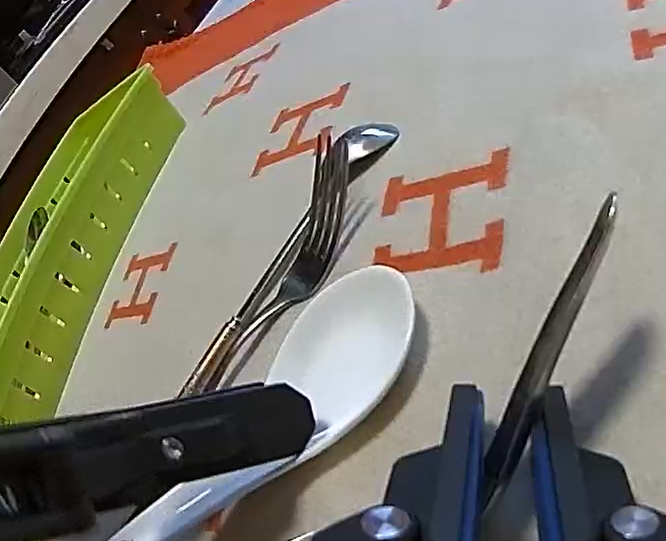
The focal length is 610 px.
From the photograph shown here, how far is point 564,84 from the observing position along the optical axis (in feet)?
0.585

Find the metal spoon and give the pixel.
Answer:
(563, 302)

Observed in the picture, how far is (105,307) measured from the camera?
312mm

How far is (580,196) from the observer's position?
5.90 inches

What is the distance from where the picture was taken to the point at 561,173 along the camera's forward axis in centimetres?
15.8

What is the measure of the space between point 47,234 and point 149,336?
95mm

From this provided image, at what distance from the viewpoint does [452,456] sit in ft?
0.307

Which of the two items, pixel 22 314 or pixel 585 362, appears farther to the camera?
pixel 22 314

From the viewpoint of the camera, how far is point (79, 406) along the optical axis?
0.276 metres

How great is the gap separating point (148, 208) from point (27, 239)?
0.122 meters

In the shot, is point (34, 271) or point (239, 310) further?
point (34, 271)

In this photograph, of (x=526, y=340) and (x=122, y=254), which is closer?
(x=526, y=340)

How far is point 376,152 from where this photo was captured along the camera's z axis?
0.222 m

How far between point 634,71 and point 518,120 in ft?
0.133

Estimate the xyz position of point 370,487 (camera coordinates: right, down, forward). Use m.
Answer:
(0.007, 0.054, 0.145)

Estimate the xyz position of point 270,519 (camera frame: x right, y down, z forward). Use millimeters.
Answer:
(-21, 68, 160)

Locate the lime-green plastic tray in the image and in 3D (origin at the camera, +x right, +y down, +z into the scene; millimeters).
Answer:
(56, 268), at (-151, 0, 305)

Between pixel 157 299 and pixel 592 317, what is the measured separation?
20.2 cm

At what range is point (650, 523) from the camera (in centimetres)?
7.1
